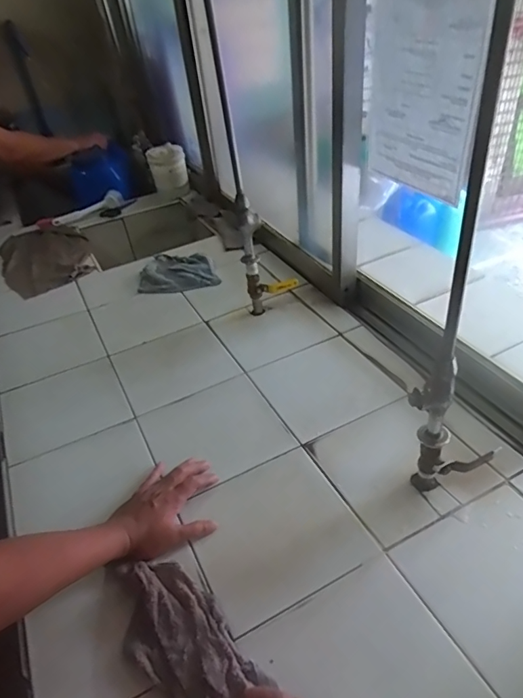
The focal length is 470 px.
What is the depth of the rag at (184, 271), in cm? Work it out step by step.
Opposite edges: (138, 282), (221, 280)
True size ≈ 19.6 cm
Size in pixels = √((221 - 138)² + (282 - 280)²) = 83 px
Depth = focal length · true size / size in pixels = 470 · 19.6 / 83 = 111.0 cm
